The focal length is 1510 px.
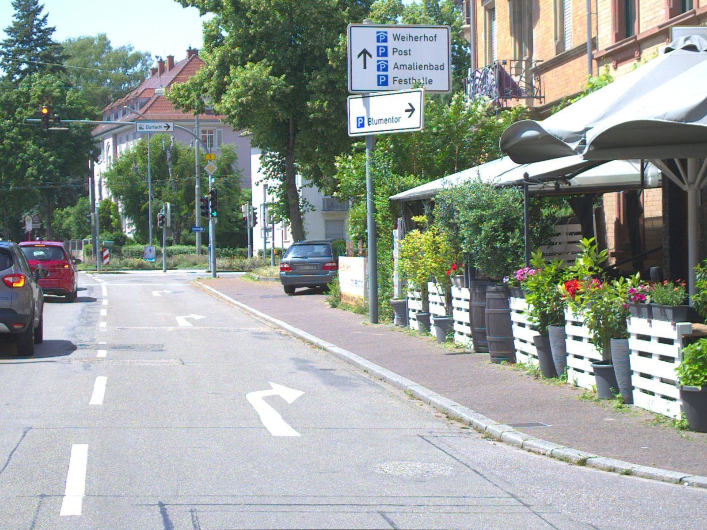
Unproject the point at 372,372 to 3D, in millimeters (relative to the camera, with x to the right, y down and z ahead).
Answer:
(237, 1328, 18739)

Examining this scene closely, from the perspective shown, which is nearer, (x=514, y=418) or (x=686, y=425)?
(x=686, y=425)

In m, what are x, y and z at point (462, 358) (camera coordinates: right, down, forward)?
(1.40, 1.20, 19.57)

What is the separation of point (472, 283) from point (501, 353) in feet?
4.87

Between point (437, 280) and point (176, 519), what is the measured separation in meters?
15.4

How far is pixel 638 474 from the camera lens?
1058cm

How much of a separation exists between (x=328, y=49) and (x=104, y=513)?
143 feet

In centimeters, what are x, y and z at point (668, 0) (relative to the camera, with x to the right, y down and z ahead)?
(491, -410, 2367)

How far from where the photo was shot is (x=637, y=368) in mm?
13931

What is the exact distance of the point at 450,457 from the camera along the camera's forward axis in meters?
11.2

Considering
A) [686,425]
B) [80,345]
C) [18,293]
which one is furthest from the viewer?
[80,345]

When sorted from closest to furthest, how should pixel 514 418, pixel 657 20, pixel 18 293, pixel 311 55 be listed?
1. pixel 514 418
2. pixel 18 293
3. pixel 657 20
4. pixel 311 55

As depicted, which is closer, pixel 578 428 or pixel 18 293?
pixel 578 428

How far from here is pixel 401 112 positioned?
26.2 metres

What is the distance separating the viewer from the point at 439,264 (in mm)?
21755

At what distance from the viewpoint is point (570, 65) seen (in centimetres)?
2906

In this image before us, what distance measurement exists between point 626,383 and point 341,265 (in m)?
27.1

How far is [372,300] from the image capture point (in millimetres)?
30787

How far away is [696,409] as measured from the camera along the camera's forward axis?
41.6ft

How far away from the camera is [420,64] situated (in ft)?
87.6

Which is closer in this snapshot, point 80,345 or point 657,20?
point 80,345

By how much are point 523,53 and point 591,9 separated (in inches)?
203

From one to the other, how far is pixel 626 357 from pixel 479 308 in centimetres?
654
